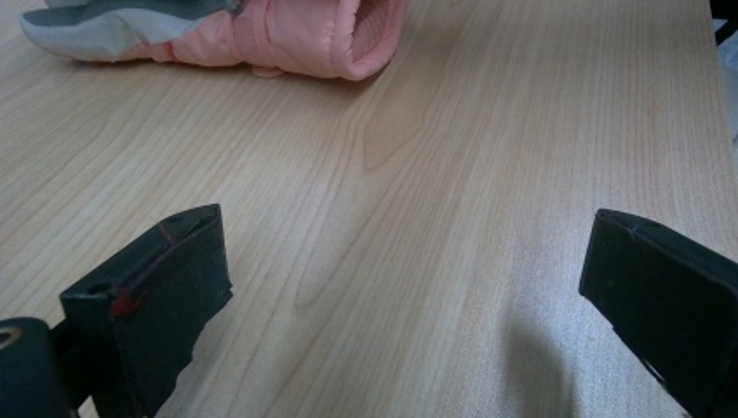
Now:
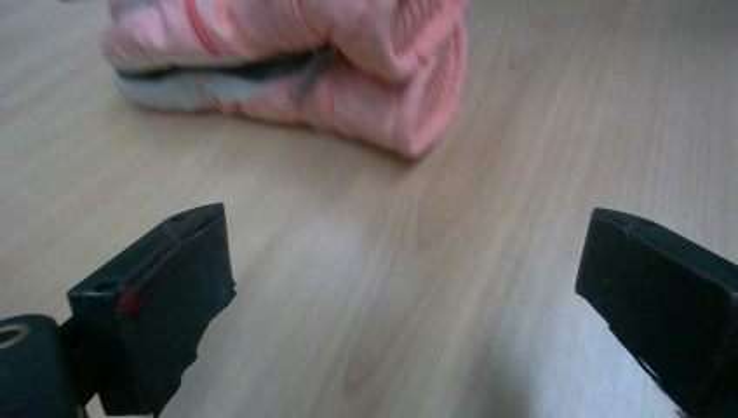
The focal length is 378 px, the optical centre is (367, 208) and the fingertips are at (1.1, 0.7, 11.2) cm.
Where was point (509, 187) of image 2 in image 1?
[452, 111]
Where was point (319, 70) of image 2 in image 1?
out of view
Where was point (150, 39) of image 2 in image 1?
out of view
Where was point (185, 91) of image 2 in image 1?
[110, 33]
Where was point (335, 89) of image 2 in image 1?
[269, 10]
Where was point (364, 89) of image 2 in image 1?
[298, 5]
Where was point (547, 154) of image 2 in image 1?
[488, 79]
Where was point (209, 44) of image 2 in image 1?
out of view
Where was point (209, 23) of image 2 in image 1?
out of view
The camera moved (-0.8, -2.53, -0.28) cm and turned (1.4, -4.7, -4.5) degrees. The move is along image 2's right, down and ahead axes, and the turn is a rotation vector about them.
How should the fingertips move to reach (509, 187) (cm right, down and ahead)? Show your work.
Same point in image 1: (452, 111)
Lens distortion: small
Without the rotation = (452, 111) rotated by (-1.4, 4.7, 4.5) degrees = (492, 127)
Disparity in y = 127 − 187 = -60 px
Pixels from centre = 127 − 208 = -81 px
Depth = (focal length × move down − pixels from centre × move ahead) ÷ disparity = (378 × (-2.53) − (-81) × (-0.28)) ÷ (-60) = (-956.34 − 22.68) ÷ (-60) = -979.02 ÷ (-60) = 16.3 cm
Right of the camera = (x − centre x) × depth ÷ focal length = (509 − 367) × 16.3 ÷ 378 = 6.1 cm
Down from the camera = (y − centre y) × depth ÷ focal length = (187 − 208) × 16.3 ÷ 378 = -0.9 cm
Offset = (right, down, depth) − fingertips = (6.1, -0.9, 16.3) − (1.1, 0.7, 11.2) = (5.0, -1.6, 5.1) cm
Between the fingers? no
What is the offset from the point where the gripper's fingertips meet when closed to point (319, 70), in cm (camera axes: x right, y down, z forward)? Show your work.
Same point in image 1: out of view, so can't triangulate
Depth by eye ≈ 16.8 cm
Right of the camera = (x − centre x) × depth ÷ focal length = (319 − 367) × 16.8 ÷ 378 = -2.1 cm
Down from the camera = (y − centre y) × depth ÷ focal length = (70 − 208) × 16.8 ÷ 378 = -6.1 cm
Offset = (right, down, depth) − fingertips = (-2.1, -6.1, 16.8) − (1.1, 0.7, 11.2) = (-3.2, -6.8, 5.6) cm
Between the fingers? no
